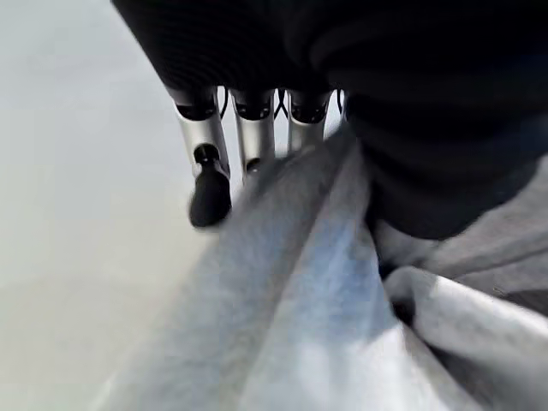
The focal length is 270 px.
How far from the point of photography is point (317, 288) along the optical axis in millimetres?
89

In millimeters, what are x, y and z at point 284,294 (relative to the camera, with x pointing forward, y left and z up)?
(90, -2, -25)

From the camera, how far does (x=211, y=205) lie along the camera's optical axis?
0.405 feet

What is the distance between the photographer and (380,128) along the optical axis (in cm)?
6.6

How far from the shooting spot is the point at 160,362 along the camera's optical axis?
3.39 inches

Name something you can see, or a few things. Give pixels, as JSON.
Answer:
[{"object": "cloth", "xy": [282, 282]}]

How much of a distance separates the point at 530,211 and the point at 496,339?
2.26 inches

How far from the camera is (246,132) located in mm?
139

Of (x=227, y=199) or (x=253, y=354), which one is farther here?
(x=227, y=199)

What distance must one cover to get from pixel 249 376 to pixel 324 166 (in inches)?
2.98

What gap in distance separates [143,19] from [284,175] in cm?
6.1

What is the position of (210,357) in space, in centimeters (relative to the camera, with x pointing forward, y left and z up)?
(8.2, 2.1, -4.2)

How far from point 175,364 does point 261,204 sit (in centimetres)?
5.9

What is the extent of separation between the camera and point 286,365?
0.078 meters

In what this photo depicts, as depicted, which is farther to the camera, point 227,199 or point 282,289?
point 227,199

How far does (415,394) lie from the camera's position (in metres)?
0.087

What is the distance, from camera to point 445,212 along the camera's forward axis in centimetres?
7.9

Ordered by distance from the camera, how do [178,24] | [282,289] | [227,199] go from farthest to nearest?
[227,199] → [282,289] → [178,24]
